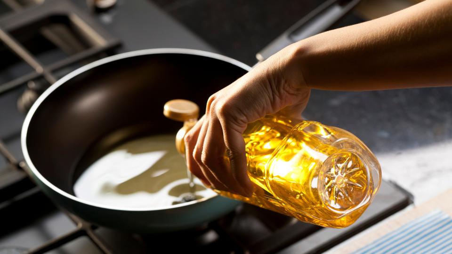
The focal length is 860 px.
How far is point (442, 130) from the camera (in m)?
1.21
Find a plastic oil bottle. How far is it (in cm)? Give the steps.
Pixel: (301, 167)
Endpoints: (164, 113), (373, 195)
Span in the image = √((373 − 164)² + (195 − 113)²) = 225 px
Actual span ≈ 19.8 cm
Depth = focal length × actual span / span in the image = 860 × 19.8 / 225 = 75.7 cm
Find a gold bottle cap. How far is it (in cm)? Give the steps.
Pixel: (181, 110)
Endpoints: (163, 108), (198, 111)
Span in the image = √((198 − 163)² + (111 − 108)²) = 35 px
Actual span ≈ 3.6 cm
Depth = focal length × actual span / span in the image = 860 × 3.6 / 35 = 88.5 cm
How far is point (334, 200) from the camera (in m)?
0.75
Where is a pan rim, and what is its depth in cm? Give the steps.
Pixel: (86, 68)
Endpoints: (33, 174), (208, 51)
Span in the image = √((208 − 33)² + (174 − 51)²) = 214 px
Actual span ≈ 24.8 cm
Depth = focal length × actual span / span in the image = 860 × 24.8 / 214 = 99.7 cm
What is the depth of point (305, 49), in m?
0.72
